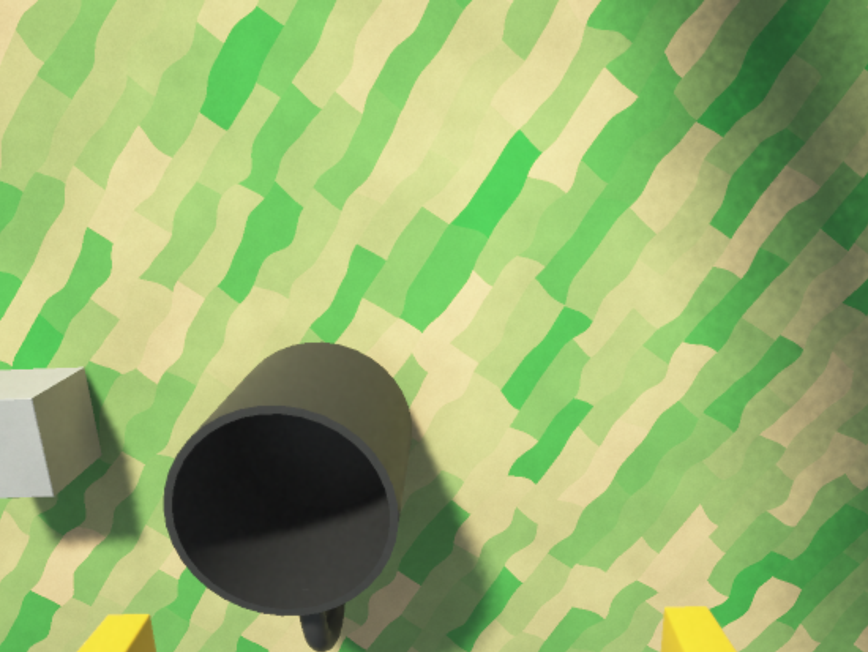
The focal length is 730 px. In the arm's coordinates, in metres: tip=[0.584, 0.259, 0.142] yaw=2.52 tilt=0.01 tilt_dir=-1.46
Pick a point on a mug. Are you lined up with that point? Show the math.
Mug: pixel (294, 487)
Where the gripper would land: (435, 354)
Offset right in the image ~ -0.067 m
Offset up in the image ~ -0.061 m
Image right, in the arm's axes = (cos(yaw), sin(yaw)) = (cos(2.52), sin(2.52)) = (-0.813, 0.582)
Image up, in the arm's axes = (-sin(yaw), cos(yaw)) = (-0.582, -0.813)
Move = offset right * image right + offset up * image up = -0.067 * (-0.813, 0.582) + (-0.061) * (-0.582, -0.813) = (0.090, 0.011) m
Target = tip + move = (0.584, 0.259) + (0.090, 0.011) = (0.674, 0.270) m
Distance to move = sqrt(0.090**2 + 0.011**2) = 0.091 m
Lined up (within 0.02 m)? 0.091 >= 0.02, so no
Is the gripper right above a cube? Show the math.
Cube: pixel (19, 433)
Where the gripper would land: (435, 354)
Offset right in the image ~ -0.163 m
Offset up in the image ~ -0.017 m
Image right, in the arm's axes = (cos(yaw), sin(yaw)) = (cos(2.52), sin(2.52)) = (-0.813, 0.582)
Image up, in the arm's axes = (-sin(yaw), cos(yaw)) = (-0.582, -0.813)
Move = offset right * image right + offset up * image up = -0.163 * (-0.813, 0.582) + (-0.017) * (-0.582, -0.813) = (0.142, -0.081) m
Target = tip + move = (0.584, 0.259) + (0.142, -0.081) = (0.726, 0.178) m
Distance to move = sqrt(0.142**2 + (-0.081)**2) = 0.163 m
Lined up (within 0.02 m)? 0.163 >= 0.02, so no
